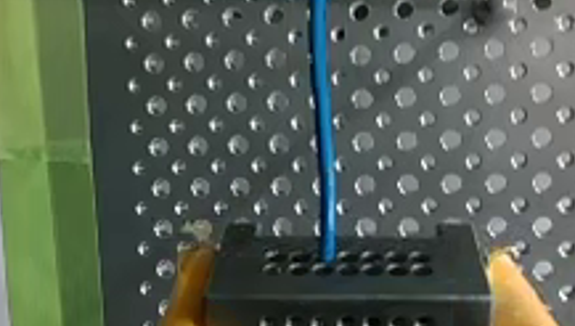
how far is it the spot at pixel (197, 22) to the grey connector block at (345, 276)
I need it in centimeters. 28.0 cm
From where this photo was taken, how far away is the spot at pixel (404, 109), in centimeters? 35.9 cm
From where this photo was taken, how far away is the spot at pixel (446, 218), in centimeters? 36.0 cm
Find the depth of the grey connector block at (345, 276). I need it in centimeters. 11.6 cm
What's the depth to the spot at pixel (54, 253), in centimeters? 40.6 cm
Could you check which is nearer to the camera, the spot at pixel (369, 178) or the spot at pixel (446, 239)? the spot at pixel (446, 239)
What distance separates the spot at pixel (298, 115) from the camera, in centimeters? 37.0 cm
